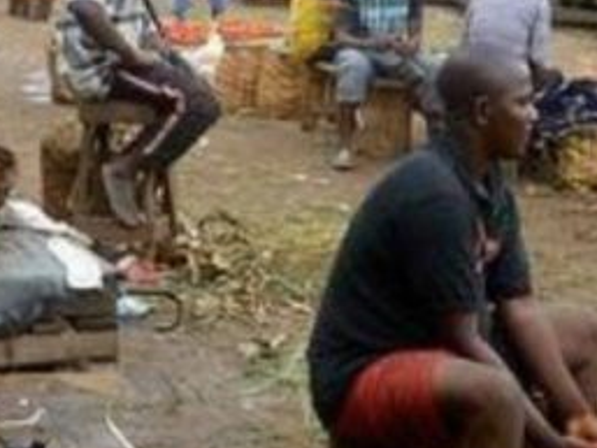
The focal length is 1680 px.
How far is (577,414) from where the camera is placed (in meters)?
4.61

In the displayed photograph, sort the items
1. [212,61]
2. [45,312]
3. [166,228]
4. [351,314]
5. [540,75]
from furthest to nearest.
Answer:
[212,61] → [540,75] → [166,228] → [45,312] → [351,314]

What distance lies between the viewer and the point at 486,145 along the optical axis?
4.40m

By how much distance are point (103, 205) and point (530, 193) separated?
3379 mm

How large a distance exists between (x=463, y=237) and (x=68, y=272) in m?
2.49

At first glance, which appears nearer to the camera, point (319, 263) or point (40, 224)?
point (40, 224)

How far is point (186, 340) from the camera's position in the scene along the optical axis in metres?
6.97

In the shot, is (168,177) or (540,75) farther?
(540,75)

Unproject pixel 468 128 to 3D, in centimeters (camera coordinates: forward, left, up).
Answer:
(439, -44, 25)

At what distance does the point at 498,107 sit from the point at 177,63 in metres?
3.72

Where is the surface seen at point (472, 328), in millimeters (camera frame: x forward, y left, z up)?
(4253, -441, -265)

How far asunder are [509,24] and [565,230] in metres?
1.35

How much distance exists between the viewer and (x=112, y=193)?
7.89 m

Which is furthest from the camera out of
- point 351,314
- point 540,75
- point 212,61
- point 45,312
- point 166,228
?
point 212,61

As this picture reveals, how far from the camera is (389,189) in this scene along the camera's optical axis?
4.29 meters

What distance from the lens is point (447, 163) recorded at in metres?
4.37

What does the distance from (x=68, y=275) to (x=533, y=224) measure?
13.2 ft

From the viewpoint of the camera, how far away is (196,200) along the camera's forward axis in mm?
9678

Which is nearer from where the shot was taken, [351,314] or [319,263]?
[351,314]

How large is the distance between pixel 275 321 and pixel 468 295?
3155 millimetres

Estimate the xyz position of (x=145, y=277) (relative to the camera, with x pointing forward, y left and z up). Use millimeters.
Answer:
(7743, 703, -245)

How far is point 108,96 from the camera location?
7.77m

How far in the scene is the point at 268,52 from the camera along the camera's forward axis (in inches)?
492
